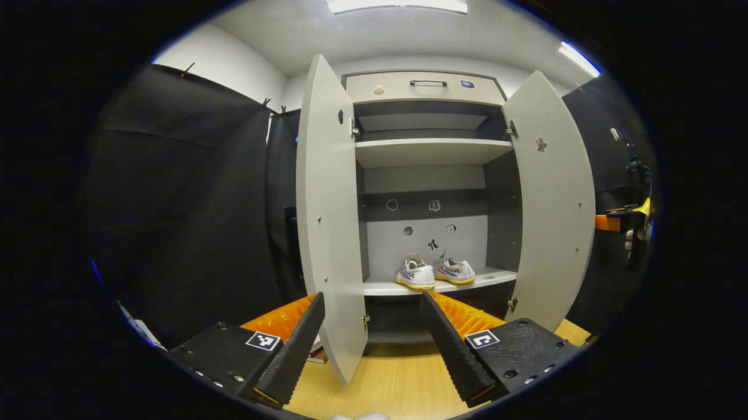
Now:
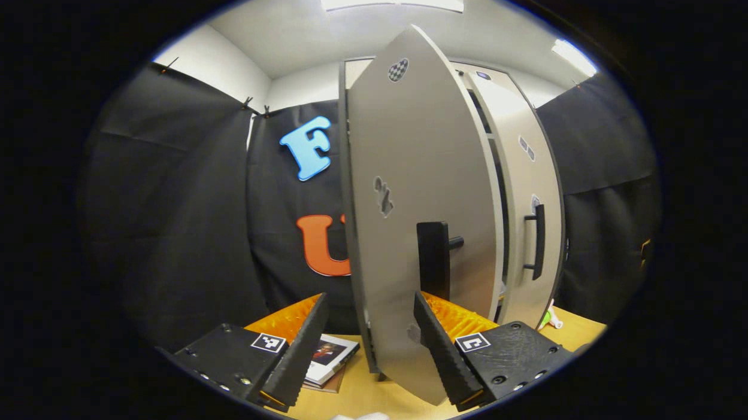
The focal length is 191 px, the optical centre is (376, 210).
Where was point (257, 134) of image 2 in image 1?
[275, 132]
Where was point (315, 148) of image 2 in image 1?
hidden
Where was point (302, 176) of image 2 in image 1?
hidden
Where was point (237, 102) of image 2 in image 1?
[256, 103]
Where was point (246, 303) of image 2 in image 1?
[259, 279]
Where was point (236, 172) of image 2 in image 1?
[256, 166]
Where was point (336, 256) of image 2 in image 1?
hidden
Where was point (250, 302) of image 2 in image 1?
[263, 280]
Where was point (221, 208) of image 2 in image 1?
[243, 197]
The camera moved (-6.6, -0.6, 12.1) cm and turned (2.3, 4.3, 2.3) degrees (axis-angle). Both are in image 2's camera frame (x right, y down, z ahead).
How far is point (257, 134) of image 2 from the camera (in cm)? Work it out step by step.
Same point in image 1: (275, 132)
Lens distortion: too large to triangulate
Depth ≈ 78.5 cm
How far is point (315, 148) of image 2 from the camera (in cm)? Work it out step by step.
Same point in image 1: hidden, so can't triangulate
Depth ≈ 83.3 cm
